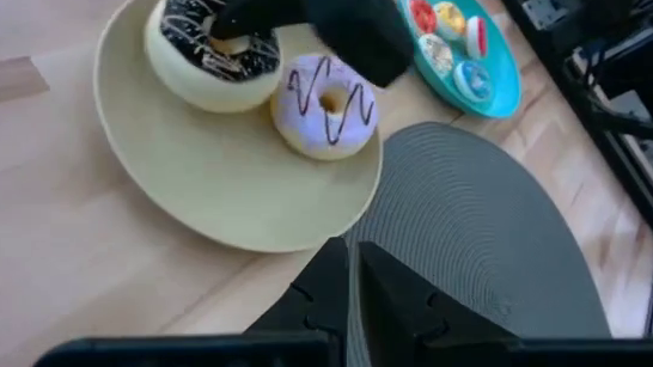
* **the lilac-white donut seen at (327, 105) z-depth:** 286 mm
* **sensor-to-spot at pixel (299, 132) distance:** 264 mm
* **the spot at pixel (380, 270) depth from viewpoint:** 84 mm
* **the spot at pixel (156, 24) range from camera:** 208 mm
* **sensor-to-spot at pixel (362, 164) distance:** 301 mm
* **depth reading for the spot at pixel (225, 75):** 223 mm
